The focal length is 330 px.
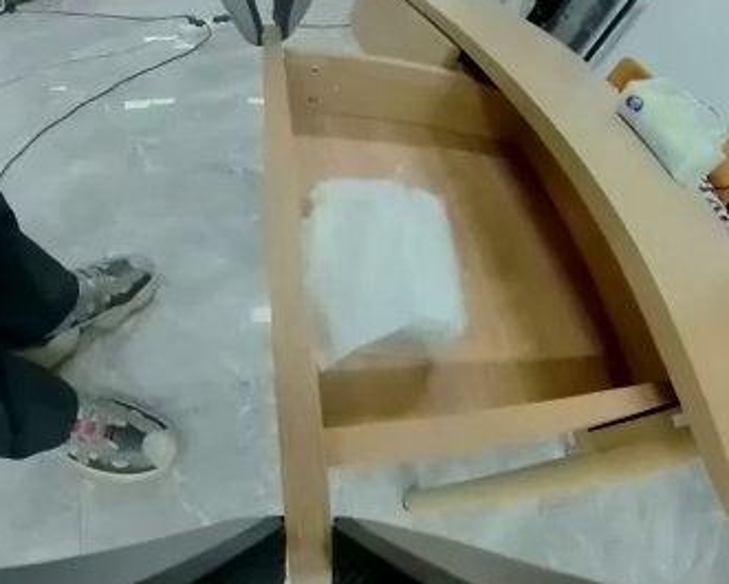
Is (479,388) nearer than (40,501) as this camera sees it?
Yes

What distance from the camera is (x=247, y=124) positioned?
0.812m

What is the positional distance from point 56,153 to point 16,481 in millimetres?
749

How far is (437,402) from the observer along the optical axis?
18.5 centimetres

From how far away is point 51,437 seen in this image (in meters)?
0.267

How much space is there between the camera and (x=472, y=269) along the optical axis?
0.805ft

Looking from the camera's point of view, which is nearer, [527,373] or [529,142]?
[527,373]

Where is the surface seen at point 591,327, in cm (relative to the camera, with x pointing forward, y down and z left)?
(24.6, 2.2, -18.1)

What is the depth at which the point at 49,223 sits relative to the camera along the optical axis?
1.659 feet

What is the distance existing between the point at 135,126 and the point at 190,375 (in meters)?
0.690

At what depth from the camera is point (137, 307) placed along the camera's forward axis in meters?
0.474

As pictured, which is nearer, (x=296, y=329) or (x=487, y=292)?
(x=296, y=329)

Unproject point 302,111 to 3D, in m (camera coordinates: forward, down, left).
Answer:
(0.295, -0.168, 0.052)

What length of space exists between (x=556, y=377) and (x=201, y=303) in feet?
1.693

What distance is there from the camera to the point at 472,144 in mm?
333

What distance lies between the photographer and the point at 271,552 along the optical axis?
7.8 cm

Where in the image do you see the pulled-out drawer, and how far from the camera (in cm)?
(525,294), 24.3 cm

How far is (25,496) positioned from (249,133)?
89.2cm
